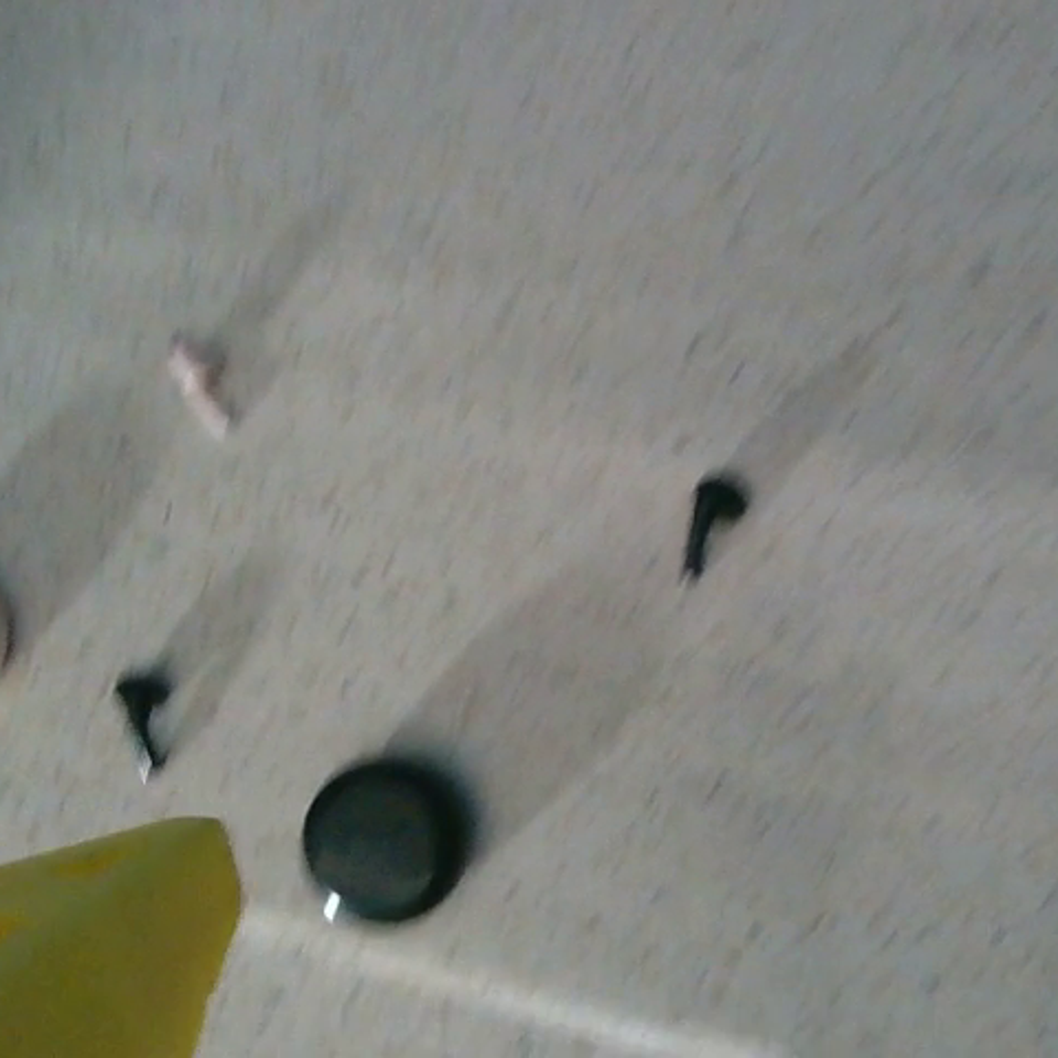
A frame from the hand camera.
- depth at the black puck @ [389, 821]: 25.2 cm
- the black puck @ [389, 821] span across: 4.8 cm
